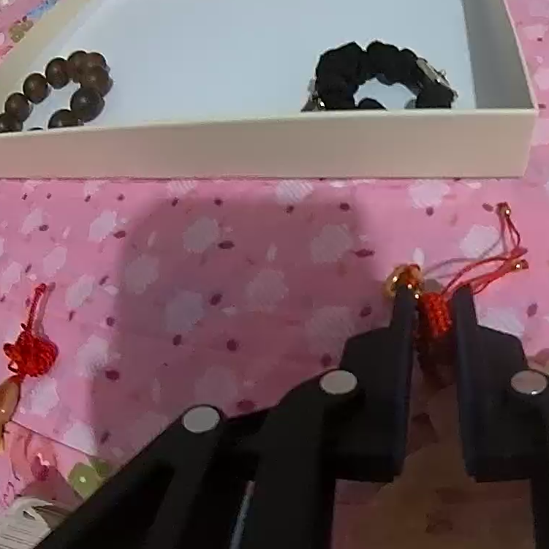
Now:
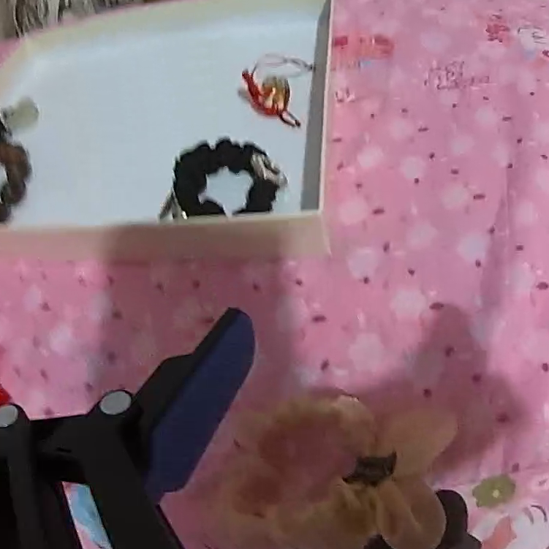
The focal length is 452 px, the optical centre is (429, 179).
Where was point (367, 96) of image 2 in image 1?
[528, 21]
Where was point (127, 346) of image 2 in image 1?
[240, 285]
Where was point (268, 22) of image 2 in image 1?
out of view
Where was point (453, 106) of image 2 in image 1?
out of view
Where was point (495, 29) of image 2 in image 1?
out of view
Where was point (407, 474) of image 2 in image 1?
out of view
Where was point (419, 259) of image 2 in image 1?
out of view
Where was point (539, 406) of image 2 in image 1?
out of view
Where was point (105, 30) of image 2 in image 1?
out of view
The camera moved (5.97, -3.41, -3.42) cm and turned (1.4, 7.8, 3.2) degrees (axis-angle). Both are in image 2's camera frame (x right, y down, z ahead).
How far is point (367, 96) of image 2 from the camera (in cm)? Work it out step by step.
In image 1: (528, 21)
Lens distortion: too large to triangulate
Depth by eye: about 29.3 cm
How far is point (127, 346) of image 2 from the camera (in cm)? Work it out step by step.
In image 1: (240, 285)
Lens distortion: too large to triangulate
Depth by eye: about 16.4 cm
